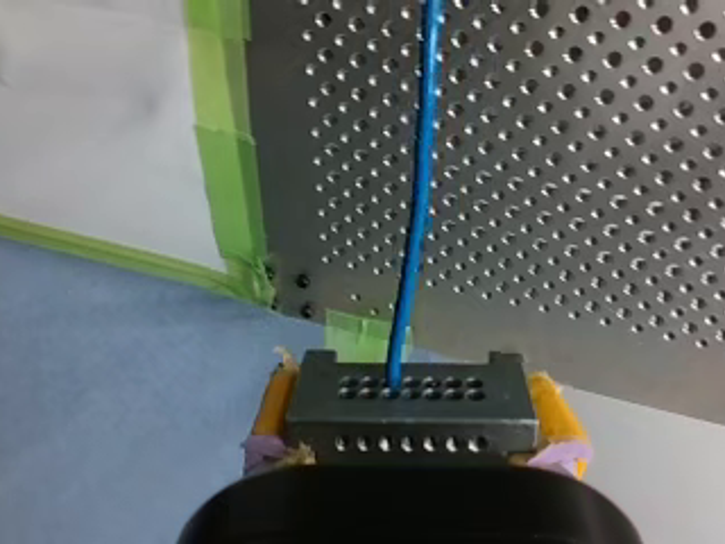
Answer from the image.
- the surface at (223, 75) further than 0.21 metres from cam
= yes
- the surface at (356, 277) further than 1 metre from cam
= no
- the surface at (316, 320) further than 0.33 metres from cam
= yes
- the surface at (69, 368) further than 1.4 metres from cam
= no
